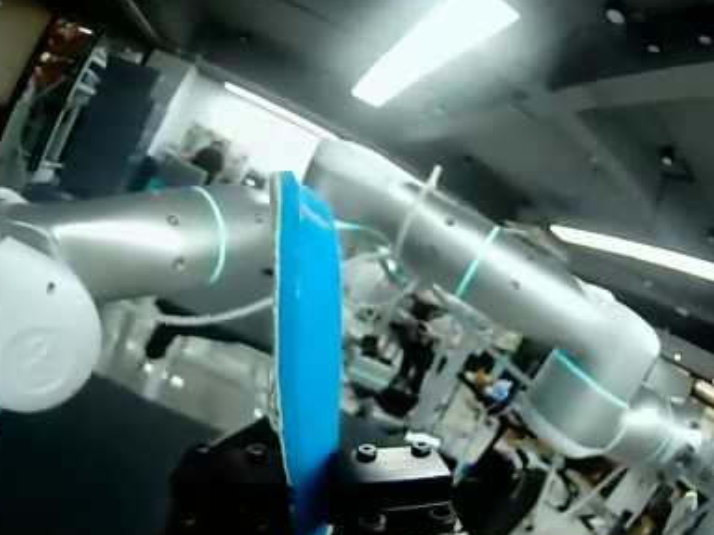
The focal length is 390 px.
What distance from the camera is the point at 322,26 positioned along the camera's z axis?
339.4 cm

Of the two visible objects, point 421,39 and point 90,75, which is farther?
point 90,75

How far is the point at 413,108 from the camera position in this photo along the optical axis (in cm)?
414.9

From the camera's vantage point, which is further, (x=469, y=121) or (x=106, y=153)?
(x=469, y=121)

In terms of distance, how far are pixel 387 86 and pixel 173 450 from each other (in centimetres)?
279.9

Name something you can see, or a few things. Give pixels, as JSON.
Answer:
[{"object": "insole", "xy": [300, 372]}]

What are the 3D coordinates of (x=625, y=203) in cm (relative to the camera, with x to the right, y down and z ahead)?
(295.6, -69.2, 353.2)

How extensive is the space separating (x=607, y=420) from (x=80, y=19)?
198.01 inches

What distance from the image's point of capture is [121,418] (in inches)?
23.39

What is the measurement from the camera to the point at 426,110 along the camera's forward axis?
4058 mm

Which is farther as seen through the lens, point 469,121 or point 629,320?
point 469,121

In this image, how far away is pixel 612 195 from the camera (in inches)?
140.32

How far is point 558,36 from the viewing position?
2.062 m

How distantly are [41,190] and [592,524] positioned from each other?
447.0 centimetres

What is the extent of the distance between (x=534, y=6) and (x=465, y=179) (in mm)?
3256

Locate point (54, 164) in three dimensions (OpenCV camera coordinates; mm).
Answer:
(-2979, -1064, 2984)

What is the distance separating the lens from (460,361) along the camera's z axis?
213.1 centimetres

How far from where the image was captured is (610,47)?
6.079 feet
